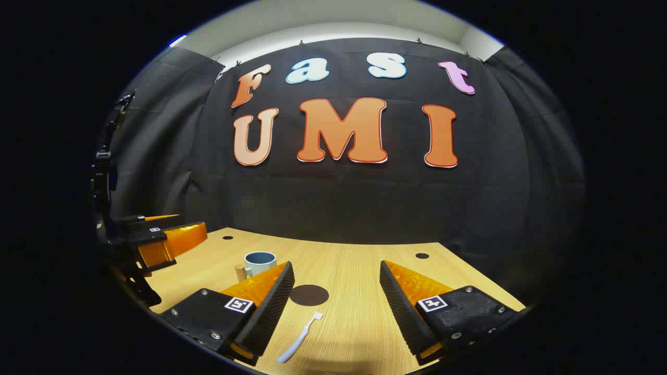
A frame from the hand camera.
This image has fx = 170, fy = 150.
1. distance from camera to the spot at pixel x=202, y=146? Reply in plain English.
The camera sees the spot at pixel x=202, y=146 at a depth of 67.0 centimeters.
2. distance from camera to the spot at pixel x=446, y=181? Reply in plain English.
The camera sees the spot at pixel x=446, y=181 at a depth of 51.3 centimeters.
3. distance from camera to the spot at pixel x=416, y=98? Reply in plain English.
The camera sees the spot at pixel x=416, y=98 at a depth of 49.0 centimeters.
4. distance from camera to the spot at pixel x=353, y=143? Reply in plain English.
The camera sees the spot at pixel x=353, y=143 at a depth of 55.9 centimeters.
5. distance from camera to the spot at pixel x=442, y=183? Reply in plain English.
The camera sees the spot at pixel x=442, y=183 at a depth of 51.8 centimeters.
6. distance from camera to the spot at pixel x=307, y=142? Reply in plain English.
The camera sees the spot at pixel x=307, y=142 at a depth of 59.7 centimeters.
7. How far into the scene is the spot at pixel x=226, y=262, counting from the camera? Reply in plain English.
In this image, the depth of the spot at pixel x=226, y=262 is roughly 37.8 centimeters.
